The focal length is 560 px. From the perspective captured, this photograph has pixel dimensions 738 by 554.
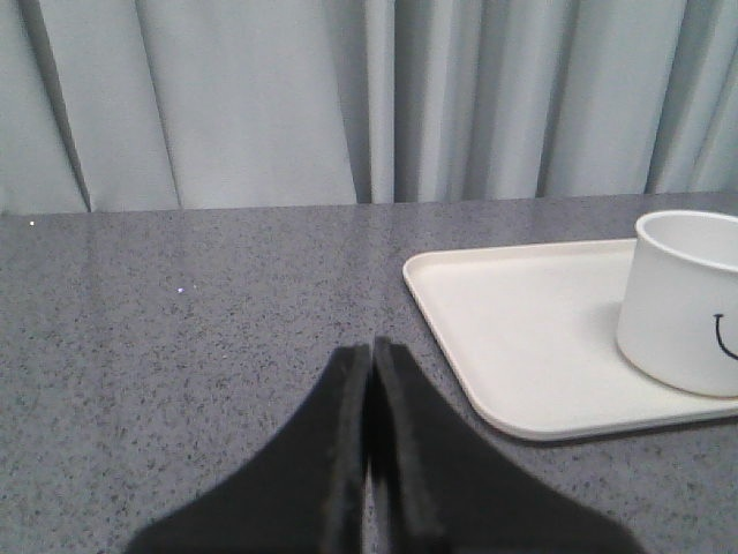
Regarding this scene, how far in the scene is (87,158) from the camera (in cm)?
54.7

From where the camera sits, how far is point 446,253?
48.0 centimetres

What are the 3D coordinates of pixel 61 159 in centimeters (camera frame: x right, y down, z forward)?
(-29.6, -8.8, 54.7)

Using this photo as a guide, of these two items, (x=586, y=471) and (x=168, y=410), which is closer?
(x=586, y=471)

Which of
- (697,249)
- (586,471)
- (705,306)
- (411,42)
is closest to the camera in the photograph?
(586,471)

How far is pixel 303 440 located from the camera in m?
0.08

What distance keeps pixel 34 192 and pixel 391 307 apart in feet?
1.25

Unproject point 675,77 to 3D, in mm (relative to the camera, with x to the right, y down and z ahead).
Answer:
(336, -191, 627)

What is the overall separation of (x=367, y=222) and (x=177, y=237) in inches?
7.22

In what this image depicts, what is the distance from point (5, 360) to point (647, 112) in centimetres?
63.5

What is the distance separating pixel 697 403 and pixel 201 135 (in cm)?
46.8

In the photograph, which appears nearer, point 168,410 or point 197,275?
point 168,410

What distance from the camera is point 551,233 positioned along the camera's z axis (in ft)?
1.83

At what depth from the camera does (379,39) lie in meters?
0.54

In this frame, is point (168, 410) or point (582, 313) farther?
point (582, 313)

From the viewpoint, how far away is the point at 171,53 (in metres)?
0.52

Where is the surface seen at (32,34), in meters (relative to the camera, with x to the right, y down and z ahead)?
(-0.298, -0.192, 0.503)

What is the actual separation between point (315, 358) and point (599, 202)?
0.42m

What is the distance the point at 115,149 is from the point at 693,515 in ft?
1.75

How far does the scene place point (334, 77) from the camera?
0.56 metres

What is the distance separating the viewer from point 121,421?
308 mm

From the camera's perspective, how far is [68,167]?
0.55 metres

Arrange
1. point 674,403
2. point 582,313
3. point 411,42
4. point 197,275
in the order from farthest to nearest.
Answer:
point 411,42 > point 197,275 > point 582,313 > point 674,403
